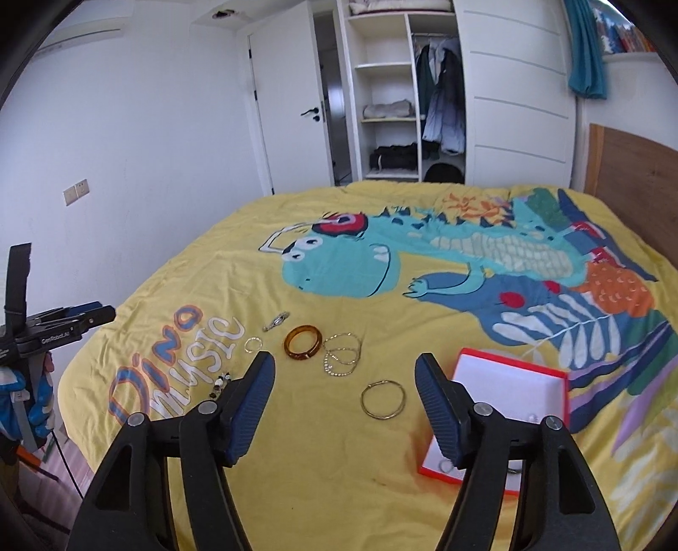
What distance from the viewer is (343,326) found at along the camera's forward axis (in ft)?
1.649

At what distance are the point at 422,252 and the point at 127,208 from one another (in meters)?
1.653

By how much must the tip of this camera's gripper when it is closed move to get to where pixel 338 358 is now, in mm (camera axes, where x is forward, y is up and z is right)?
(318, -85, -12)

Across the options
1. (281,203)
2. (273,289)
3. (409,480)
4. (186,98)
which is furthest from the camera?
(186,98)

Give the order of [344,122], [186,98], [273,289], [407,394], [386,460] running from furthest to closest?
[344,122], [186,98], [273,289], [407,394], [386,460]

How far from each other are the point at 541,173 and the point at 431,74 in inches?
34.89

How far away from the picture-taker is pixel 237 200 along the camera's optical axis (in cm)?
210.3

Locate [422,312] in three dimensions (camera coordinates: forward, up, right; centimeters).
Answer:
(50.3, -4.5, 15.4)

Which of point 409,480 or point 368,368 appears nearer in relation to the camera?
point 409,480

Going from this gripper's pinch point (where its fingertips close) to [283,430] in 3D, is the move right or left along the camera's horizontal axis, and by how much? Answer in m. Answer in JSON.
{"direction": "left", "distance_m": 0.093}

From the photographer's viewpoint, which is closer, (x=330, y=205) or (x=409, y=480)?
(x=409, y=480)

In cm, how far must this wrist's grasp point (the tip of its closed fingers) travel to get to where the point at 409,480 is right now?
26.1

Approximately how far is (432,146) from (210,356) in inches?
62.19

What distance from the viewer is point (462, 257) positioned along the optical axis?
25.10 inches

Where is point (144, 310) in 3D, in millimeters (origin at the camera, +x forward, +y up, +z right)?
(621, -65, -607)

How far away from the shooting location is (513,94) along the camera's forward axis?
3.001ft

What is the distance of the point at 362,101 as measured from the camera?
54.22 inches

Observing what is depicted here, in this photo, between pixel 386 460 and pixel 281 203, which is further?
pixel 281 203

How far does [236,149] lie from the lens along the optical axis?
1.950m

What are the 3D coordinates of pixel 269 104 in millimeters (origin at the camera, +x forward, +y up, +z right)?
(1780, 1598, -656)

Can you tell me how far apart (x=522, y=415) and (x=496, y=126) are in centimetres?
147.9

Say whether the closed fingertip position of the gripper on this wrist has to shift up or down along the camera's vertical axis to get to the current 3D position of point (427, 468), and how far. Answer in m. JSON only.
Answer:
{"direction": "down", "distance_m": 0.179}

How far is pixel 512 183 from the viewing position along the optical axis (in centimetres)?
123.7

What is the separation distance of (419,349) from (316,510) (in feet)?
1.014

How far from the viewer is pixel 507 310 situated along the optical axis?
18.48 inches

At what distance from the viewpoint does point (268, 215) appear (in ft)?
3.431

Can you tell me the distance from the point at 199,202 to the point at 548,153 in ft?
7.930
